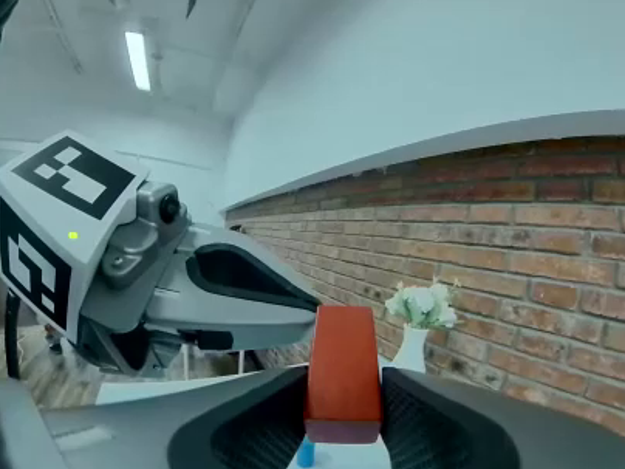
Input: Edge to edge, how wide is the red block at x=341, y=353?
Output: roughly 30 millimetres
